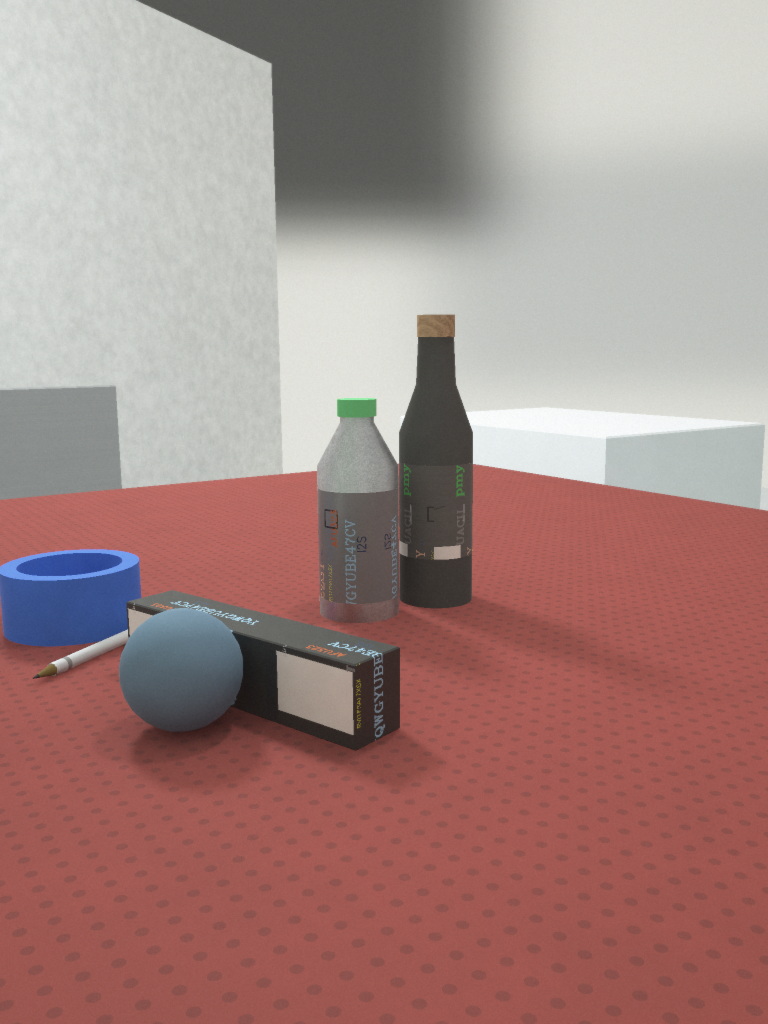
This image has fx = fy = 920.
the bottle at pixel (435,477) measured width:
2.3 in
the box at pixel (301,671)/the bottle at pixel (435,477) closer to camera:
the box
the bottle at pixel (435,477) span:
9.1 in
